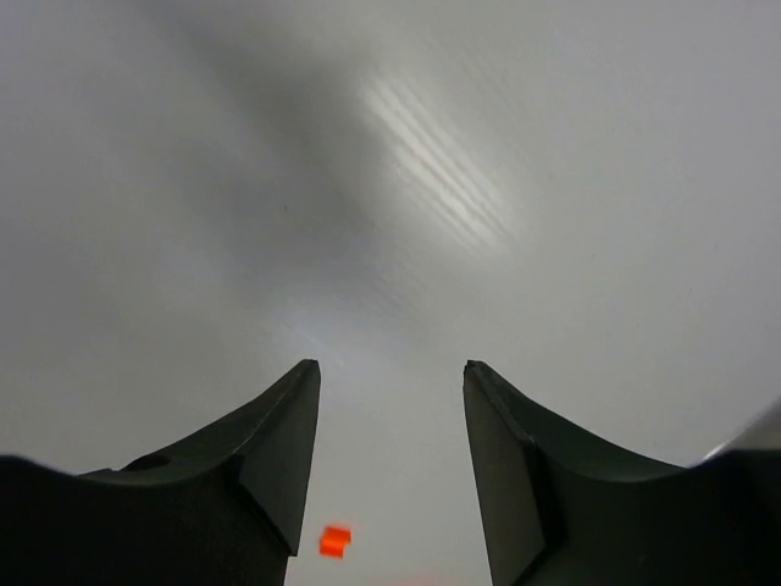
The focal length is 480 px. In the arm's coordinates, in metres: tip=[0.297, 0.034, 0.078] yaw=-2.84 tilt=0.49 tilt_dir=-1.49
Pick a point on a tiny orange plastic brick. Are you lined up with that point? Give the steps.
Tiny orange plastic brick: at (334, 540)
Going straight down, the gripper lands at: (368, 270)
Error right in the picture ≈ -0.027 m
Error up in the picture ≈ -0.180 m
Picture right, in the arm's axes = (cos(yaw), sin(yaw)) = (cos(-2.84), sin(-2.84)) = (-0.955, -0.297)
Picture up, in the arm's axes = (-sin(yaw), cos(yaw)) = (0.297, -0.955)
Move = error right × picture right + error up × picture up = -0.027 × (-0.955, -0.297) + (-0.180) × (0.297, -0.955) = (-0.028, 0.180) m
New position = tip + move = (0.297, 0.034) + (-0.028, 0.180) = (0.269, 0.214) m
Distance to move = √((-0.028)² + 0.180²) = 0.182 m
Lined up (within 0.02 m)? 0.182 ≥ 0.02, so no
